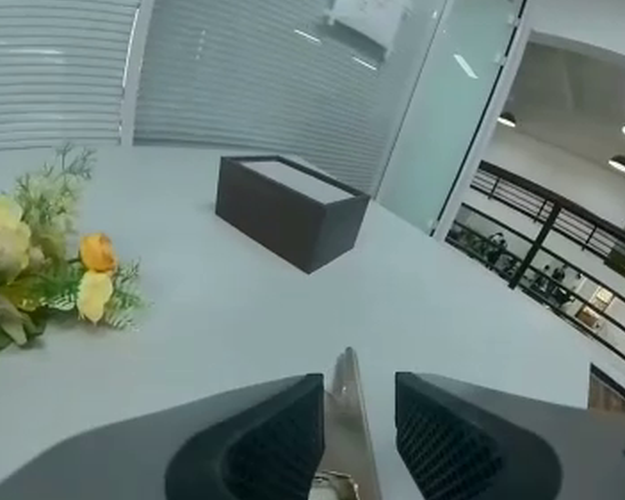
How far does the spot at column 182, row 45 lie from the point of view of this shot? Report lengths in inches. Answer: roughly 23.7 in
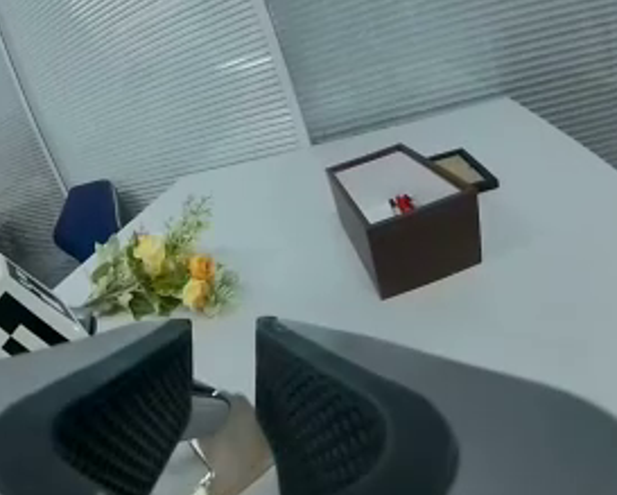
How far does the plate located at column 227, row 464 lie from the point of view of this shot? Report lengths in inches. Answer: roughly 10.0 in
